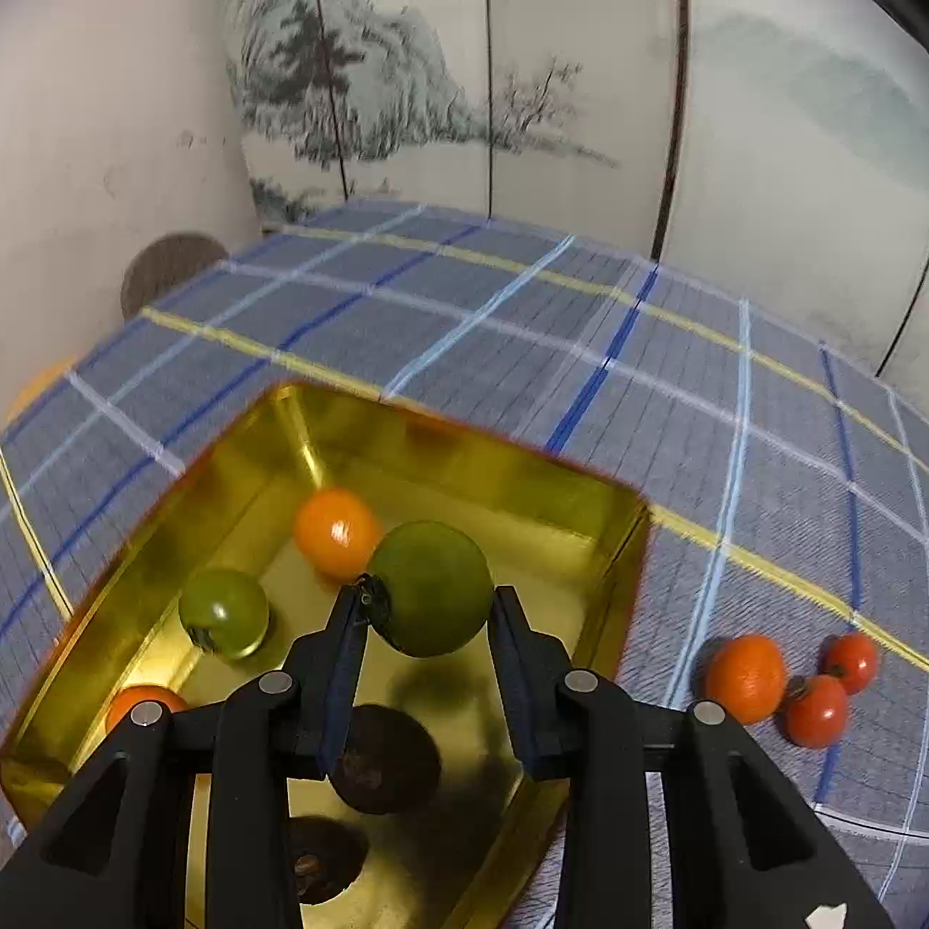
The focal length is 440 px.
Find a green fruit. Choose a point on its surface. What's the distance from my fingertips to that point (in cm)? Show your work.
Where the fingertips would meet: pixel (429, 605), depth: about 12.9 cm
Green fruit: pixel (429, 587), depth: about 10.4 cm
Forward = object depth - fingertip depth = 10.4 - 12.9 = -2.5 cm
Right of the fingertips: about 0.0 cm
Down from the fingertips: about -1.2 cm
Total distance = sqrt(forward^2 + right^2 + down^2) = sqrt((-2.5)^2 + 0.0^2 + (-1.2)^2) = 2.8 cm
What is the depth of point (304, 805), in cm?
12.9
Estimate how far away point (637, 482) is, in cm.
21.4
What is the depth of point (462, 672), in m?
0.162
